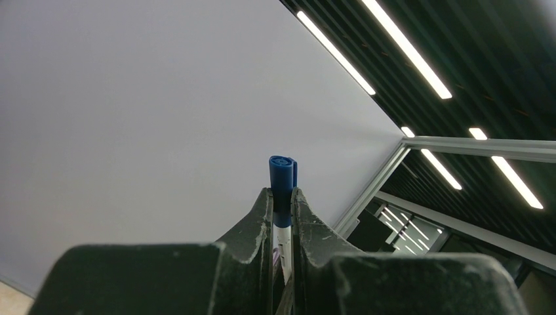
The surface at (166,17) and the surface at (505,222): distance, in cm? Number only.
Answer:
429
For my depth test, please say which of the surface at (414,109) and the surface at (505,222) is the farther object.
Answer:
surface at (505,222)
Quick one: depth of the surface at (303,220), in cm? Number only.
Answer:
11
The surface at (431,126) vs the surface at (166,17), which is nearer the lens?
Answer:
surface at (166,17)
Guess how far the surface at (89,116) is from the lens. Answer in cm. Number only.
Answer:
69
Can you tell how far the surface at (539,177) is from the camera, in cm? Number only.
Answer:
250
How far is it from the surface at (303,220) over to the surface at (431,126), in cm? Number only.
Answer:
325
If you measured straight from the surface at (414,109) to the surface at (539,177) with a ruler, what would you get, in cm? Number only.
Answer:
122
